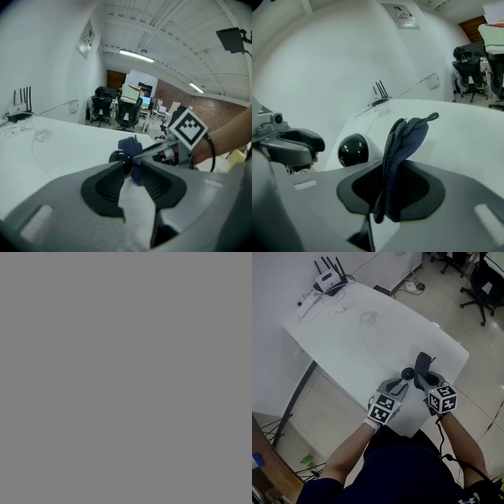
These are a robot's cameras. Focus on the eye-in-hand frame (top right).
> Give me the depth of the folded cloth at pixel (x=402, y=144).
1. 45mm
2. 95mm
2
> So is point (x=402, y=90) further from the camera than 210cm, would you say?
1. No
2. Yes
1
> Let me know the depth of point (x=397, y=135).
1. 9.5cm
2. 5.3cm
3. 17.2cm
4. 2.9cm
1
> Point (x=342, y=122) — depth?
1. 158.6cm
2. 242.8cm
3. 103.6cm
3
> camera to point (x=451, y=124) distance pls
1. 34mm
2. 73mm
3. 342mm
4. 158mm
4
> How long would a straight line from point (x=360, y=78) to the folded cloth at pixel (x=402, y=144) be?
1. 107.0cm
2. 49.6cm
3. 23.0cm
1
